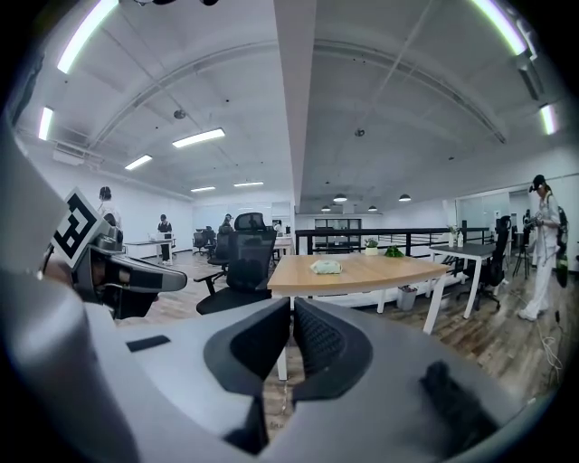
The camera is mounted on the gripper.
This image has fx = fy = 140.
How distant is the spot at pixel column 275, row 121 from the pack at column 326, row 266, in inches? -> Roughly 145.7 in in a straight line.
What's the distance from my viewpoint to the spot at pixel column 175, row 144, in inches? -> Close to 80.7 in.
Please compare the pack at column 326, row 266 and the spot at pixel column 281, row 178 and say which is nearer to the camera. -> Pretty sure it's the pack at column 326, row 266.
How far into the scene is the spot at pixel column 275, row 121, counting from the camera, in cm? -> I'd say 288.5 cm.
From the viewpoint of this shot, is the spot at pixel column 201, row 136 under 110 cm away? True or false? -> False
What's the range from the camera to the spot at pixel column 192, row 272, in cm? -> Its depth is about 304.8 cm.
